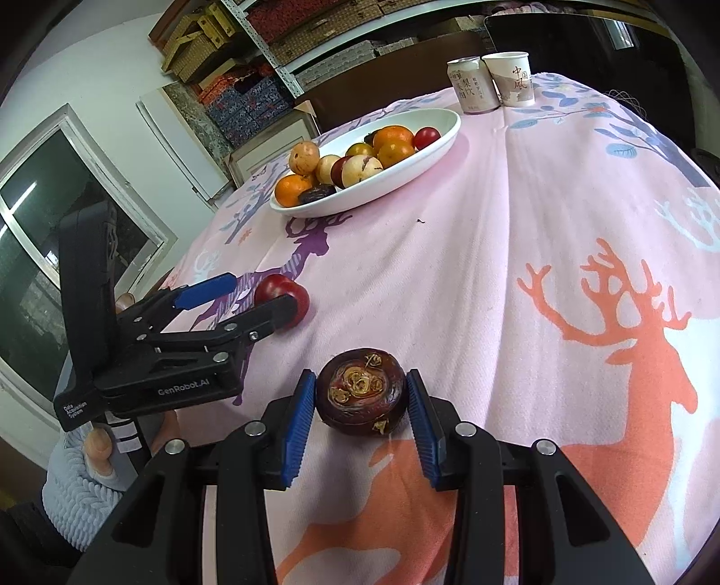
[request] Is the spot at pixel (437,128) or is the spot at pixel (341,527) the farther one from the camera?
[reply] The spot at pixel (437,128)
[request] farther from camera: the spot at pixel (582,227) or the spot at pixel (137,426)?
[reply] The spot at pixel (582,227)
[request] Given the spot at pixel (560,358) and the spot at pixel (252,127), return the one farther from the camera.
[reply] The spot at pixel (252,127)
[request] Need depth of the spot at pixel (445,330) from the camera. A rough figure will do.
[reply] 14 cm
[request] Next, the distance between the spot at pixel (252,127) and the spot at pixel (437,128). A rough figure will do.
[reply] 146 cm
